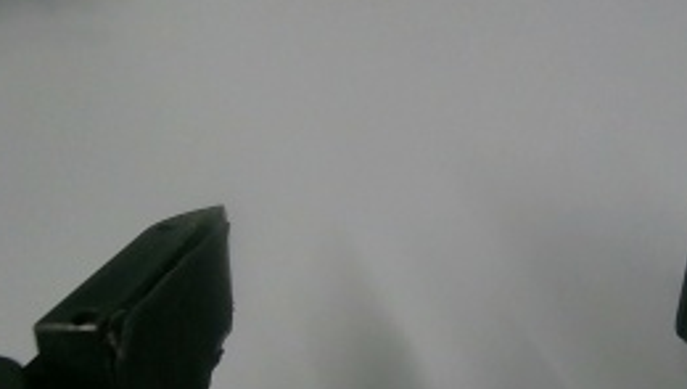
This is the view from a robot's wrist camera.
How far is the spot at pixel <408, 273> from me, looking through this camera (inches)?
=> 6.3 inches
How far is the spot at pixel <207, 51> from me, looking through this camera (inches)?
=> 10.1 inches
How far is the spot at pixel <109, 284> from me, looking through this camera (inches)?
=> 2.8 inches
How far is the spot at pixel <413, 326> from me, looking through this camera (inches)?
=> 5.9 inches
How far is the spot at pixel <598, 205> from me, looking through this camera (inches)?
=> 6.3 inches
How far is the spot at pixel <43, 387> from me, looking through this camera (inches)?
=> 2.6 inches
